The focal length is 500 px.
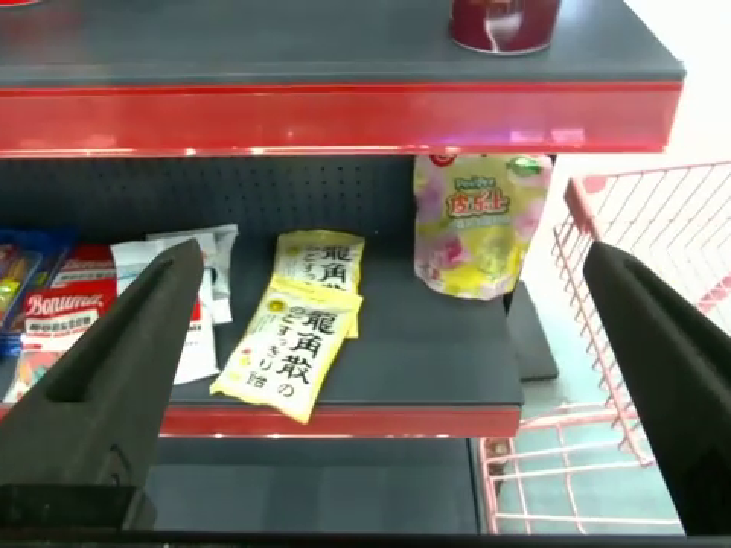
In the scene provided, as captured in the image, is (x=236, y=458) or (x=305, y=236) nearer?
(x=305, y=236)

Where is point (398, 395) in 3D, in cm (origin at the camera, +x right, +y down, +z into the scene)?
(4.0, 14.9, 61.5)

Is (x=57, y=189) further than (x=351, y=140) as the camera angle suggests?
Yes

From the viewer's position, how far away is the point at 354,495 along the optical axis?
0.904 metres

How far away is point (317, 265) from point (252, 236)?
0.448 feet

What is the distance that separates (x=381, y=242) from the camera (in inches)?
30.56

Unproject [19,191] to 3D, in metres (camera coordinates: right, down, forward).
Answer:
(-0.520, -0.125, 0.732)

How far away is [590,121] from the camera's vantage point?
0.295m

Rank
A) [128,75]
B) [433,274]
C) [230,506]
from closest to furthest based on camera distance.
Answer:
1. [128,75]
2. [433,274]
3. [230,506]

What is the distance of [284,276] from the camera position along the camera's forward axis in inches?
28.11

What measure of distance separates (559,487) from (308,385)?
2.097 feet

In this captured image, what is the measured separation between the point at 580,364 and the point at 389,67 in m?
1.156

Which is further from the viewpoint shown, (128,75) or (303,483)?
(303,483)

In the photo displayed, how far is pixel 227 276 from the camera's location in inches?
28.73

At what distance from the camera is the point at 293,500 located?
0.902 meters

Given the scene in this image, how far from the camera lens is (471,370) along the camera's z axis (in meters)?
0.636

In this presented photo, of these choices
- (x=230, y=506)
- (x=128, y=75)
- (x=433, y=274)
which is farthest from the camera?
(x=230, y=506)

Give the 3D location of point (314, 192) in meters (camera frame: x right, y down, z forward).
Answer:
(-0.076, -0.120, 0.738)

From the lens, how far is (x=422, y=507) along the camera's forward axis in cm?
89.0

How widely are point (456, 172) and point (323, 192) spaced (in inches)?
8.04

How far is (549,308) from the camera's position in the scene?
136.3cm

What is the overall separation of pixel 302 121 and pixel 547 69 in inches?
5.64

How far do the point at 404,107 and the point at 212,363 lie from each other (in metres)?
0.450
